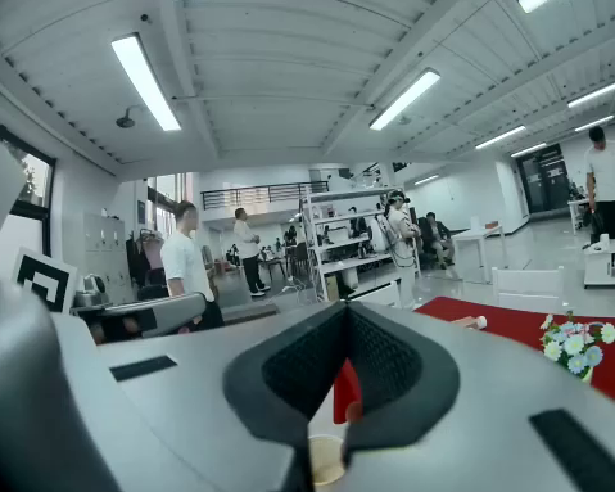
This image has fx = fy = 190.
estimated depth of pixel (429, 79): 114.4 cm
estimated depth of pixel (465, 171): 369.8 cm
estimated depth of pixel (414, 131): 294.4 cm
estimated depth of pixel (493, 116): 207.9 cm
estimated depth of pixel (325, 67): 143.4 cm
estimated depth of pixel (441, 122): 248.3 cm
